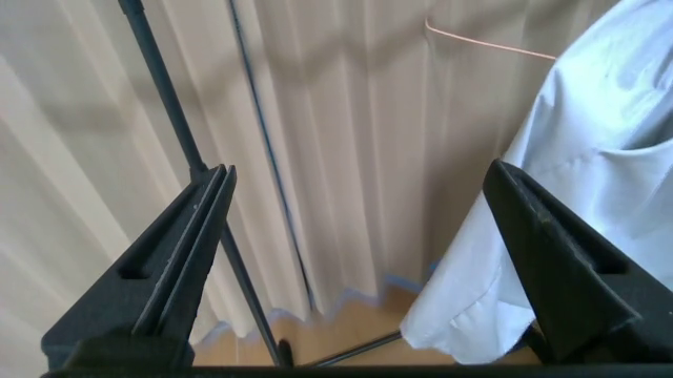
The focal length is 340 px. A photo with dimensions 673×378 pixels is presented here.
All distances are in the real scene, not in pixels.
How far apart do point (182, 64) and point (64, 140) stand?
0.920 feet

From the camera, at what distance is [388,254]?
1.141 metres

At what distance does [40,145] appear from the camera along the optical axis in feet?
2.158

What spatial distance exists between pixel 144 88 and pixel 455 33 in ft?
2.220

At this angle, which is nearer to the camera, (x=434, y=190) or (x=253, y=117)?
(x=253, y=117)

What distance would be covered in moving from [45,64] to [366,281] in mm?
1029

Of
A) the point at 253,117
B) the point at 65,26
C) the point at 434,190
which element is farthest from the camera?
the point at 434,190

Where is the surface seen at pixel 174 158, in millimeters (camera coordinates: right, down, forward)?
(-353, -73, 761)

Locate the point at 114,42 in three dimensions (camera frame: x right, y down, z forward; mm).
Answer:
(-387, -265, 600)

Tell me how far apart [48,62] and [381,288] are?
109.8 cm

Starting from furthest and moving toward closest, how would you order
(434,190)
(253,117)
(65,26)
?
(434,190)
(253,117)
(65,26)

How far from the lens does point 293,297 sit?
3.860 feet

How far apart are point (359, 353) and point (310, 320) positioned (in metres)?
0.206

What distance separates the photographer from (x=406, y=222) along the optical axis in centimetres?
107.2

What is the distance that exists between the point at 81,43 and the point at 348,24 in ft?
1.583

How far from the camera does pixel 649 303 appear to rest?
0.339ft

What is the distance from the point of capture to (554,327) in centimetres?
13.0

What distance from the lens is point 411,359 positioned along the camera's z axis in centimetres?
108.8

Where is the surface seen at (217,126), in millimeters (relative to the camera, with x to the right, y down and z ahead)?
(-251, -141, 747)

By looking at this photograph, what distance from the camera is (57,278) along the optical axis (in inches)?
33.09

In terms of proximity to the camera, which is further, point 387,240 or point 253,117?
point 387,240

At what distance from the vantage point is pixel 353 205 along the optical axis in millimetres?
967

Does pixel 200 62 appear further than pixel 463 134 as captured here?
No
